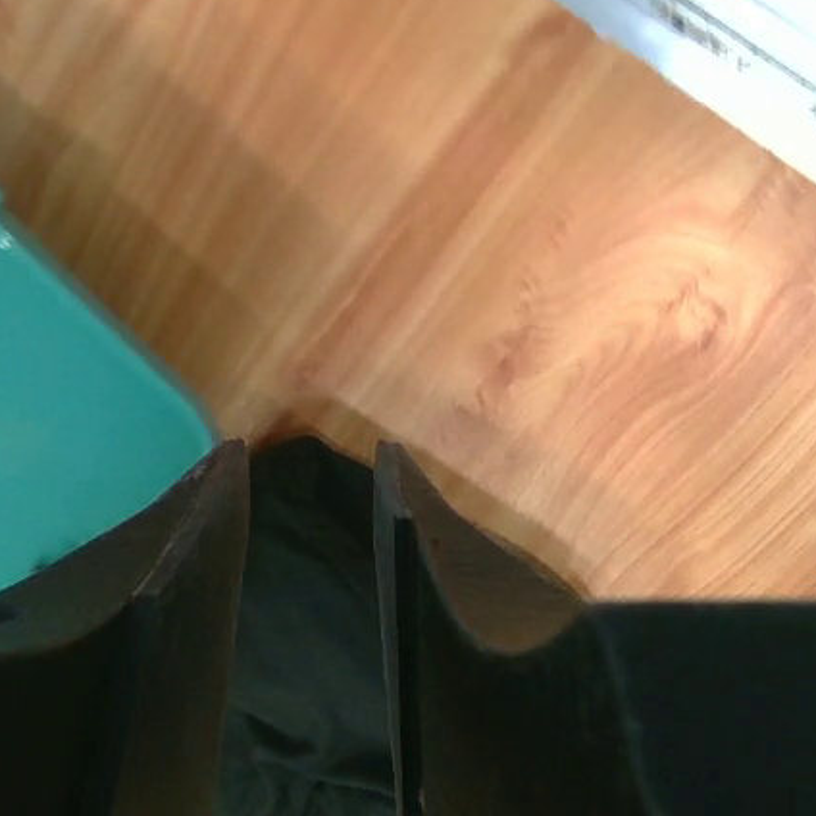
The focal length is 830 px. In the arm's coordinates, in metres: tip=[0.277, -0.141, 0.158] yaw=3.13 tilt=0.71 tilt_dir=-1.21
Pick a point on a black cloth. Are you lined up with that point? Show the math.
Black cloth: at (306, 768)
Spot straight below the gripper: (449, 324)
Gap right in the picture ≈ -0.037 m
Gap up in the picture ≈ -0.150 m
Picture right, in the arm's axes = (cos(yaw), sin(yaw)) = (cos(3.13), sin(3.13)) = (-1.000, 0.012)
Picture up, in the arm's axes = (-sin(yaw), cos(yaw)) = (-0.012, -1.000)
Move = gap right × picture right + gap up × picture up = -0.037 × (-1.000, 0.012) + (-0.150) × (-0.012, -1.000) = (0.039, 0.150) m
New position = tip + move = (0.277, -0.141) + (0.039, 0.150) = (0.316, 0.009) m
Distance to move = √(0.039² + 0.150²) = 0.155 m
Lined up (within 0.02 m)? 0.155 ≥ 0.02, so no
